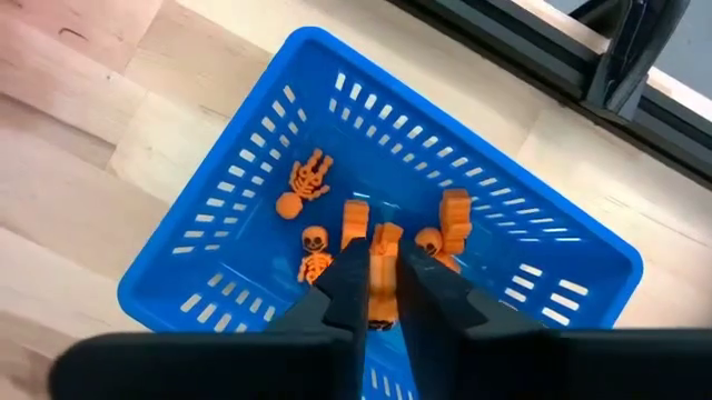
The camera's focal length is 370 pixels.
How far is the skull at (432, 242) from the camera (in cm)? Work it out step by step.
True span ≈ 1.3 cm
Edge pixels: (420, 230), (440, 250)
Apparent span = √((440 - 420)² + (250 - 230)²) = 28 px
Depth = focal length × true span / apparent span = 370 × 1.3 / 28 = 17.2 cm
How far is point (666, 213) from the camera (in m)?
0.197
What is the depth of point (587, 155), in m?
0.194
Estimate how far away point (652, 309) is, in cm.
19.5
